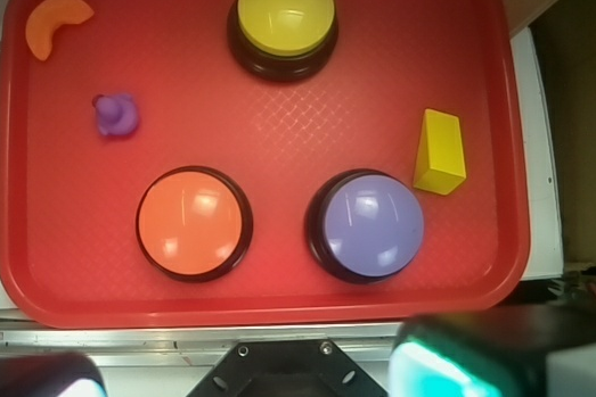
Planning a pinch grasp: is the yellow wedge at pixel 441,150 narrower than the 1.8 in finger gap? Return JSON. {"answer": true}
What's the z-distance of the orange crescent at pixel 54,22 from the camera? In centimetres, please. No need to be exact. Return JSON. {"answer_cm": 28}
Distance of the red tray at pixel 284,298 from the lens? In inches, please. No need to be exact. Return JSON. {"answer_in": 11}
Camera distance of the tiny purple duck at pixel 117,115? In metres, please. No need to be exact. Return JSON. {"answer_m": 0.27}
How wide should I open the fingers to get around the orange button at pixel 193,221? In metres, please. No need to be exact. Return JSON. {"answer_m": 0.08}
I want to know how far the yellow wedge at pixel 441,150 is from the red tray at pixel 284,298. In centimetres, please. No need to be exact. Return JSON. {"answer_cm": 16}
